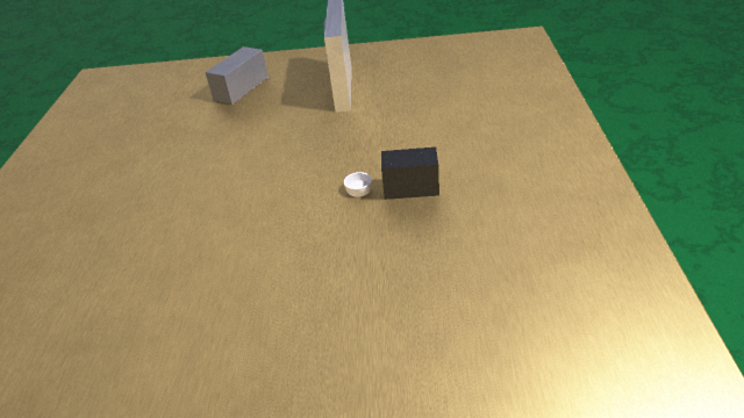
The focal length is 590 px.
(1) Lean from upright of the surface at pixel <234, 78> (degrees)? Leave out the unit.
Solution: 1
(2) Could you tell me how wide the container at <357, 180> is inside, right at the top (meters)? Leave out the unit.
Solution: 0.029
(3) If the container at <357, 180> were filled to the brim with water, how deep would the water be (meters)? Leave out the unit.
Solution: 0.010
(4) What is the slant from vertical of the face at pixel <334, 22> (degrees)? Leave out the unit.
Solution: 90
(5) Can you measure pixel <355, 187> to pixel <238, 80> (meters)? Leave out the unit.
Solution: 0.310
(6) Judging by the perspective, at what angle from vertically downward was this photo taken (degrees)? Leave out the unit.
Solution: 51
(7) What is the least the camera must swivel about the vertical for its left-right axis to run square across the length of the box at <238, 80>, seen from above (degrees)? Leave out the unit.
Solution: 34
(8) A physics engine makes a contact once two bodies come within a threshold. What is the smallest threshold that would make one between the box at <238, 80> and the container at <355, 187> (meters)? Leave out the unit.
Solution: 0.285
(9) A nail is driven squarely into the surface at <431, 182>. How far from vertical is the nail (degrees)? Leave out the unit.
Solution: 90
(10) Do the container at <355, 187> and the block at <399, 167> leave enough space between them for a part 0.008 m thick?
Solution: yes
